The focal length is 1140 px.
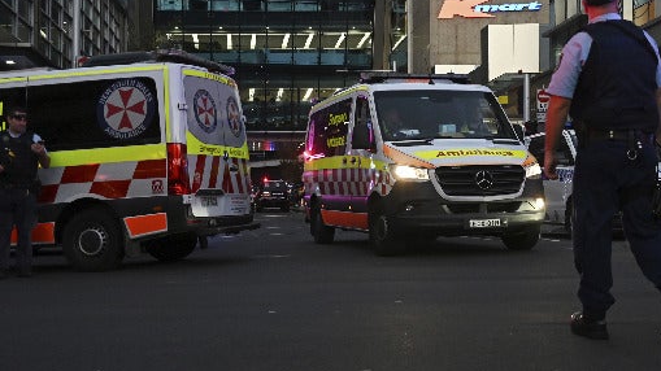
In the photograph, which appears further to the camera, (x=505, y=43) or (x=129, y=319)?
(x=505, y=43)

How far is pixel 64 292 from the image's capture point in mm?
9537

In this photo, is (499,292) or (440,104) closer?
(499,292)

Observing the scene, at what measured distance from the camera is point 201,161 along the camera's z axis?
40.7 feet

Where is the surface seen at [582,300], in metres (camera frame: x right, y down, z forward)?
(1.26, 0.58, 5.64)

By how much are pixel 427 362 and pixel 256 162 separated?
74.8m

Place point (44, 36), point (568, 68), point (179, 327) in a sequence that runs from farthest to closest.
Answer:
point (44, 36) → point (179, 327) → point (568, 68)

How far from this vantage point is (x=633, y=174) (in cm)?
549

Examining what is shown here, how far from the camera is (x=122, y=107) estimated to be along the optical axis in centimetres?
1222

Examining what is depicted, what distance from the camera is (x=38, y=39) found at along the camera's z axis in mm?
40269

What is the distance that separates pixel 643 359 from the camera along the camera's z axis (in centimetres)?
496

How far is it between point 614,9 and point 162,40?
4141cm

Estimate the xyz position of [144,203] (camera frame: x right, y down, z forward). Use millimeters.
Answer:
(-1908, 181, 12063)

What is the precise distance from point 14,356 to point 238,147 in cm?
796

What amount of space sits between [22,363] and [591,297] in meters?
2.75

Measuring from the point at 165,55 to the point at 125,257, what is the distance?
8.43 feet

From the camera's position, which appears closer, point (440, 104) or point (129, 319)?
point (129, 319)

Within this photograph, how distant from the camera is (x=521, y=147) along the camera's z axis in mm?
13287

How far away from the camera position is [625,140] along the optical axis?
5.54 m

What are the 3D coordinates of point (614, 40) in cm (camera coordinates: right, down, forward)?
(144, -74, 568)

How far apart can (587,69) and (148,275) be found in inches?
256

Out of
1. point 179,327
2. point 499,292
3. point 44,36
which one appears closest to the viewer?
point 179,327

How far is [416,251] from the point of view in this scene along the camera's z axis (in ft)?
46.6
